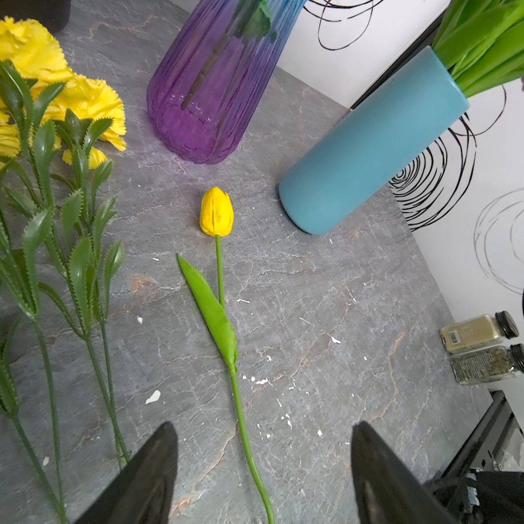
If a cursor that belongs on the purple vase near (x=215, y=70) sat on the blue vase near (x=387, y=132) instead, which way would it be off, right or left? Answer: Right
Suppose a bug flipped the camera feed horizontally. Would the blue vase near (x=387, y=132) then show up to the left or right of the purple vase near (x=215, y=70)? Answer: Left
